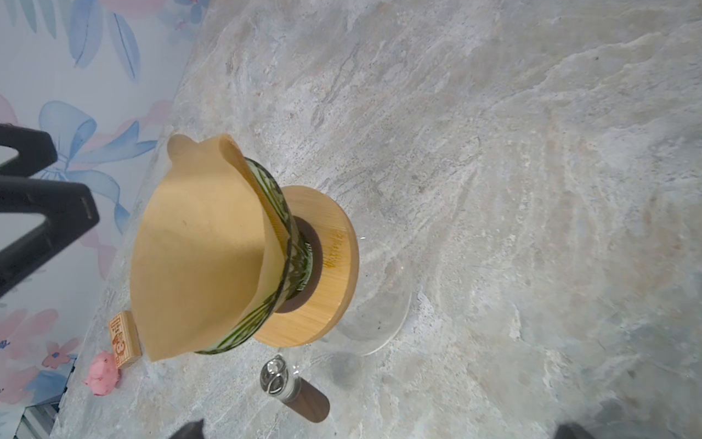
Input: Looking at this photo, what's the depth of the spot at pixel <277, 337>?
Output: 238 mm
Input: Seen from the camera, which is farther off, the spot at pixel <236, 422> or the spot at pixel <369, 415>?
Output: the spot at pixel <236, 422>
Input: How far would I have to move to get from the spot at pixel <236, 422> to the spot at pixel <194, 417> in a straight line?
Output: 61 mm
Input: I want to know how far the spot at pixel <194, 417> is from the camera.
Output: 417 mm
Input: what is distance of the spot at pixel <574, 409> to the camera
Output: 249 mm
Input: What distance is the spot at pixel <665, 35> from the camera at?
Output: 268 mm
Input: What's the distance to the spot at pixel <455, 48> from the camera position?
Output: 353 mm
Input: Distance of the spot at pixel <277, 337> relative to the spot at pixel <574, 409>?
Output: 216 mm
